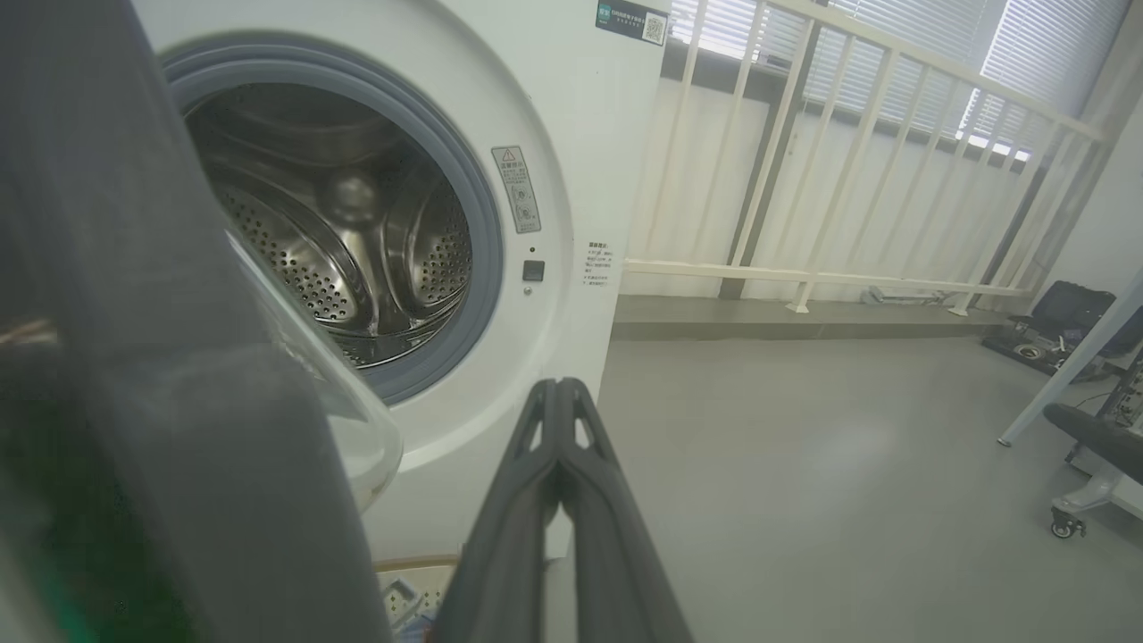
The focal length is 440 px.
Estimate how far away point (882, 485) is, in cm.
96.1
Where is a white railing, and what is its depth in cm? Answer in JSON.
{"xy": [954, 230], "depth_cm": 179.1}
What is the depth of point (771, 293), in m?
1.78
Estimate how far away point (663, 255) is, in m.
1.58
